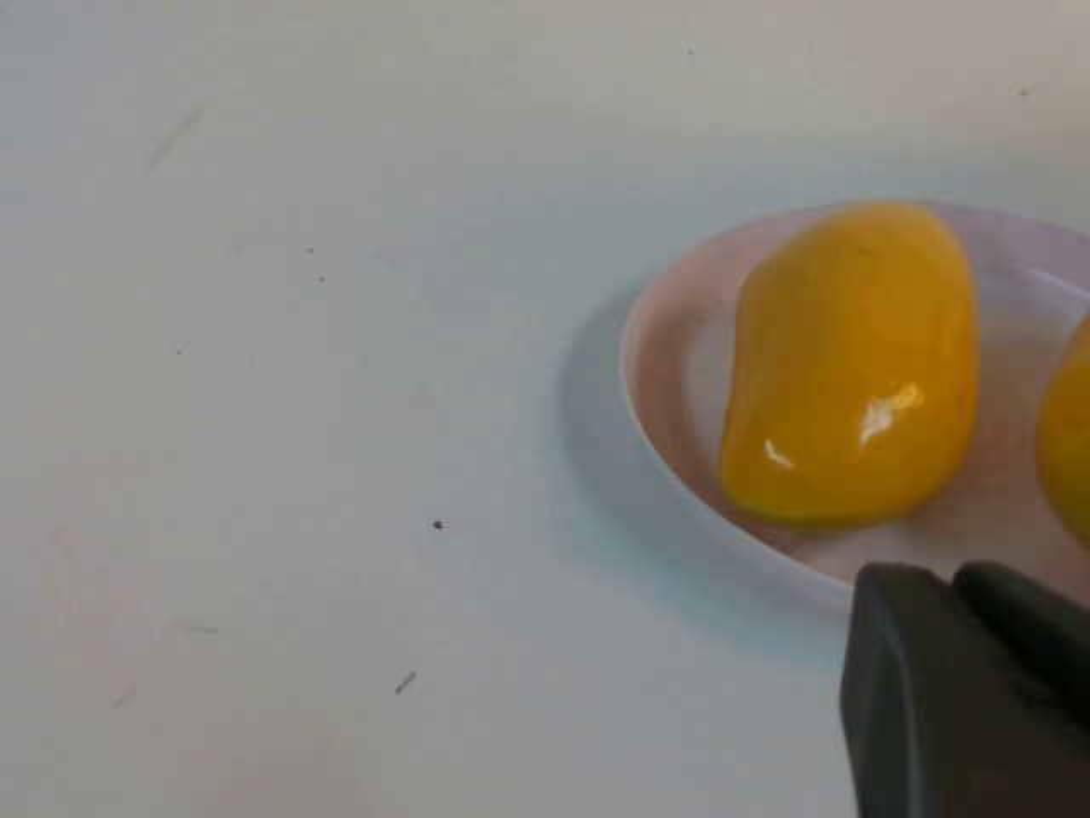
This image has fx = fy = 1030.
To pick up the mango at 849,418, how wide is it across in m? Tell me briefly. Side to side, the width of the mango at 849,418 is about 0.061 m.
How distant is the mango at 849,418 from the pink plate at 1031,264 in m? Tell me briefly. The straight-line distance between the pink plate at 1031,264 and the mango at 849,418 is 0.156 m.
